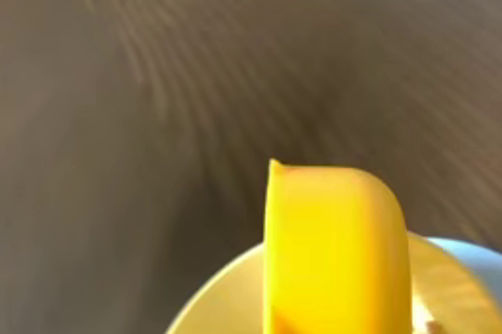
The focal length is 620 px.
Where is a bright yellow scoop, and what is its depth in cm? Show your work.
Pixel: (338, 287)
Edge pixels: (265, 297), (408, 299)
Size in the image = √((408 - 265)² + (299 - 297)²) = 143 px
Physical size ≈ 3.1 cm
Distance = focal length × physical size / size in the image = 620 × 3.1 / 143 = 13.4 cm
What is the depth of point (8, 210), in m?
0.47
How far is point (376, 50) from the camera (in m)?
0.36
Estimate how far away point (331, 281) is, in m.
0.13
